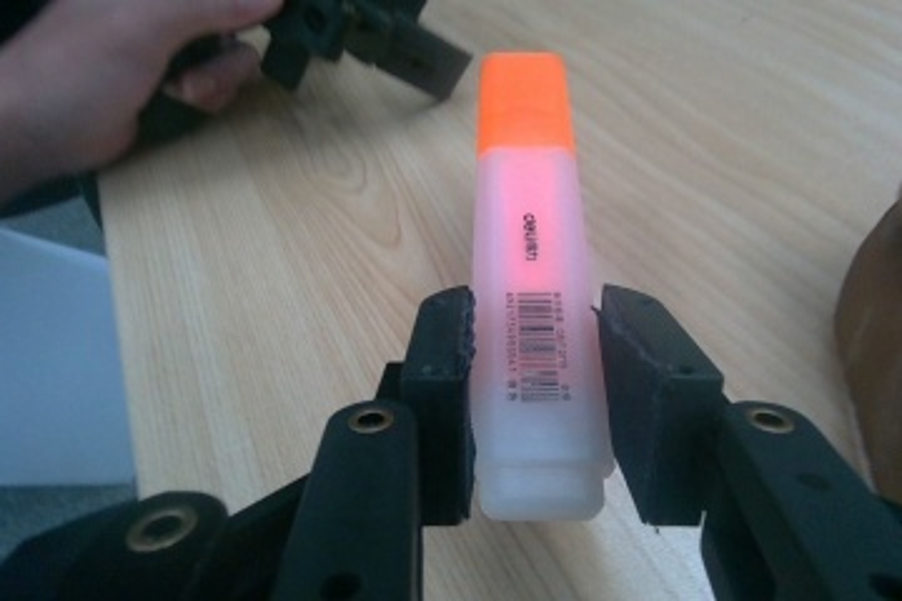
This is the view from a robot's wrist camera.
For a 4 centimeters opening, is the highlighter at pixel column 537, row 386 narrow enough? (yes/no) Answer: Yes
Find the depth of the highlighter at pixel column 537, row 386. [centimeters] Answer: Approx. 8.4 centimeters
